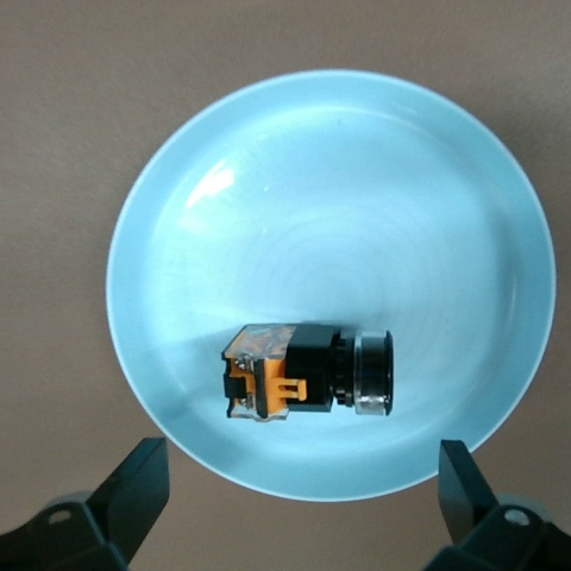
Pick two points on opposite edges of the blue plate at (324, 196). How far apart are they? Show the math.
True span ≈ 18.3 cm
Opposite edges: (143, 406), (516, 164)
Span in pixels = √((516 − 143)² + (406 − 164)²) = 445 px
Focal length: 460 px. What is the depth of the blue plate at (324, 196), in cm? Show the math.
Distance = focal length × true span ÷ span in pixels = 460 × 18.3 ÷ 445 = 18.9 cm
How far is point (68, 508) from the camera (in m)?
0.107
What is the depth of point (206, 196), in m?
0.187
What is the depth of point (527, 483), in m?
0.241
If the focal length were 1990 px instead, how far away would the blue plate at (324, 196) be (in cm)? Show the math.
Distance = focal length × true span ÷ span in pixels = 1990 × 18.3 ÷ 445 = 81.8 cm
